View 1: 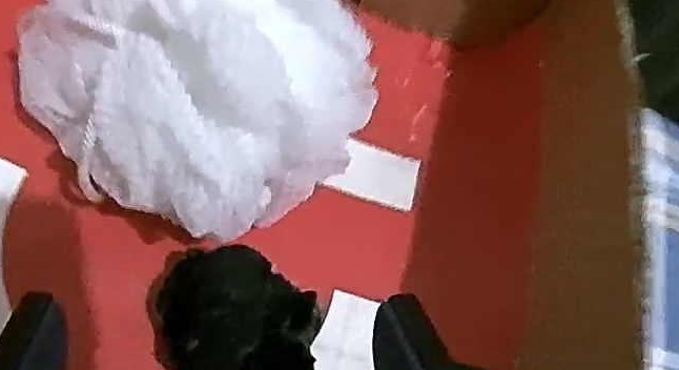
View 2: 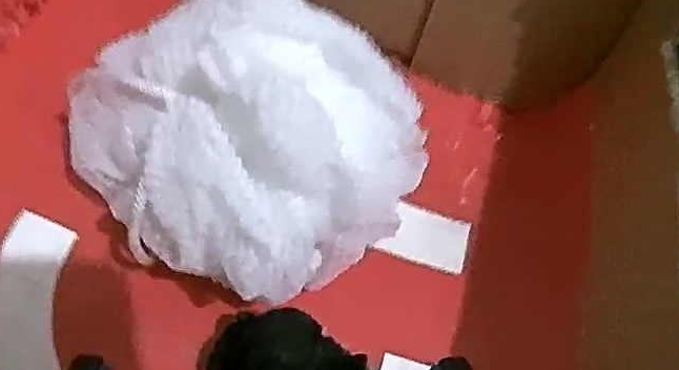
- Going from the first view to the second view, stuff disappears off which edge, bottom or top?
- Bottom.
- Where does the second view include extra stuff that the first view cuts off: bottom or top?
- Top.
